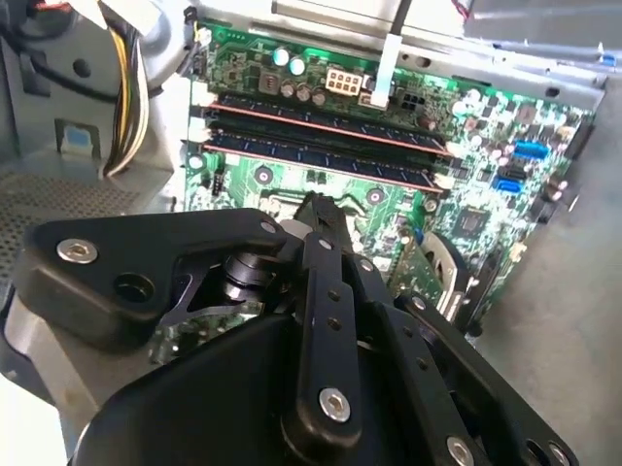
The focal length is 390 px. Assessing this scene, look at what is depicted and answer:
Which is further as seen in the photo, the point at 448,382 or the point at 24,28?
the point at 24,28

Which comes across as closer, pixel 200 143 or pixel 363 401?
pixel 363 401

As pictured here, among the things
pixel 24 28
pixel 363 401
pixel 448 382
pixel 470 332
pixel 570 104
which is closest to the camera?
pixel 363 401

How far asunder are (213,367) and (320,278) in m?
0.039

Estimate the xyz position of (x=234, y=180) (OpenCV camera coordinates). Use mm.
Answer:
(-49, -34, 250)

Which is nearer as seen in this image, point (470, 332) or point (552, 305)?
point (552, 305)

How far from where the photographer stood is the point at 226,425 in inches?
2.27

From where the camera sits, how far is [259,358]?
7.3cm

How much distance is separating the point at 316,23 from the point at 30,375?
0.213 meters

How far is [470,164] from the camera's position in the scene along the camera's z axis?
0.248m

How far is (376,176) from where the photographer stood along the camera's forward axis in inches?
8.59

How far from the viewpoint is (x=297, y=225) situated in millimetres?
134

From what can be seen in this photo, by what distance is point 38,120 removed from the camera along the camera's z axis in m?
0.237

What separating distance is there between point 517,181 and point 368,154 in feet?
0.338

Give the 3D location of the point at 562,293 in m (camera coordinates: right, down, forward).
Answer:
(0.161, 0.039, 0.243)

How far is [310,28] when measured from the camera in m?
0.217

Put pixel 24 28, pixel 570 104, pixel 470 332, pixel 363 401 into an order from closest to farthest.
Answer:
pixel 363 401, pixel 24 28, pixel 570 104, pixel 470 332

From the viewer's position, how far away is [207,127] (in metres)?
0.222

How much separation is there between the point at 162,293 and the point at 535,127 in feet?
0.810

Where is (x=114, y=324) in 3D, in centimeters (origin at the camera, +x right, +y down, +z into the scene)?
(-3.2, 1.5, 6.3)

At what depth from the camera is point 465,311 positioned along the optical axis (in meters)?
0.298

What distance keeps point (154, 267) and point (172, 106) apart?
0.188 m
